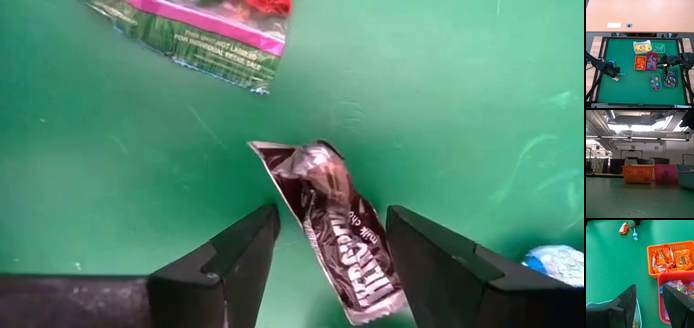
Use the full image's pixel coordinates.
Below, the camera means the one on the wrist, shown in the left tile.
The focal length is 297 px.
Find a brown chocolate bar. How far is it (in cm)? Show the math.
Location: (332, 222)
Endpoints: (307, 236), (369, 201)
Size in the image = √((369 - 307)² + (236 - 201)²) = 71 px
Physical size ≈ 2.5 cm
Depth = focal length · physical size / size in the image = 297 · 2.5 / 71 = 10.5 cm
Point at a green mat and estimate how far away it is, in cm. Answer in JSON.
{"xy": [438, 100], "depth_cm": 10.9}
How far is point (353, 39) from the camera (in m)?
0.100
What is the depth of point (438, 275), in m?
0.072
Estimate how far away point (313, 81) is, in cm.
10.1
